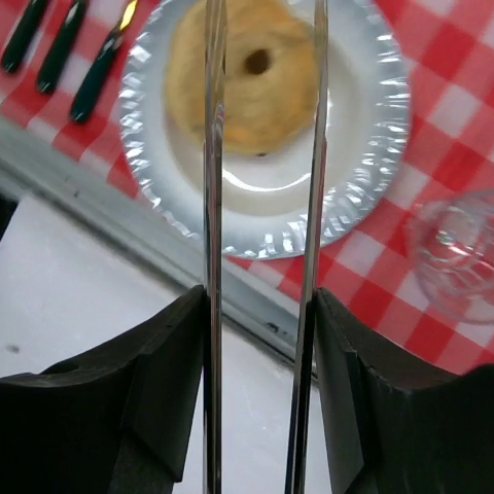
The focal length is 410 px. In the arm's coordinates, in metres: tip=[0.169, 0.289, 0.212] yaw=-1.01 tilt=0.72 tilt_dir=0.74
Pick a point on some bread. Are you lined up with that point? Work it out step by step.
Bread: at (247, 72)
Going straight down, the gripper lands at: (302, 234)
Gap right in the picture ≈ -0.037 m
Gap up in the picture ≈ 0.113 m
Picture right, in the arm's axes = (cos(yaw), sin(yaw)) = (cos(-1.01), sin(-1.01)) = (0.532, -0.847)
Picture up, in the arm's axes = (-sin(yaw), cos(yaw)) = (0.847, 0.532)
Move = gap right × picture right + gap up × picture up = -0.037 × (0.532, -0.847) + 0.113 × (0.847, 0.532) = (0.076, 0.091) m
New position = tip + move = (0.169, 0.289) + (0.076, 0.091) = (0.245, 0.380) m
Distance to move = √(0.076² + 0.091²) = 0.119 m
Lined up (within 0.02 m)? 0.119 ≥ 0.02, so no
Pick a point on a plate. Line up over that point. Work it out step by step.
Plate: at (369, 175)
Going straight down, the gripper lands at: (302, 234)
Gap right in the picture ≈ 0.047 m
Gap up in the picture ≈ 0.043 m
Picture right, in the arm's axes = (cos(yaw), sin(yaw)) = (cos(-1.01), sin(-1.01)) = (0.532, -0.847)
Picture up, in the arm's axes = (-sin(yaw), cos(yaw)) = (0.847, 0.532)
Move = gap right × picture right + gap up × picture up = 0.047 × (0.532, -0.847) + 0.043 × (0.847, 0.532) = (0.061, -0.017) m
New position = tip + move = (0.169, 0.289) + (0.061, -0.017) = (0.230, 0.272) m
Distance to move = √(0.061² + (-0.017)²) = 0.063 m
Lined up before the move (within 0.02 m)? 0.063 ≥ 0.02, so no
